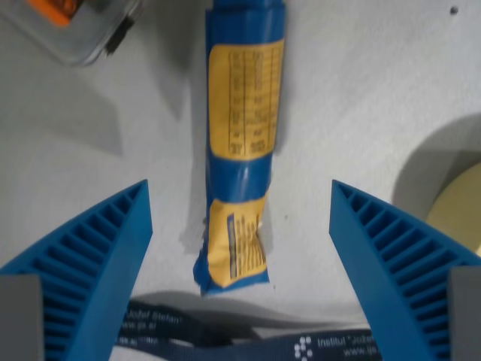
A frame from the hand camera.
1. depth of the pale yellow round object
235 mm
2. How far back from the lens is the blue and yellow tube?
184 mm
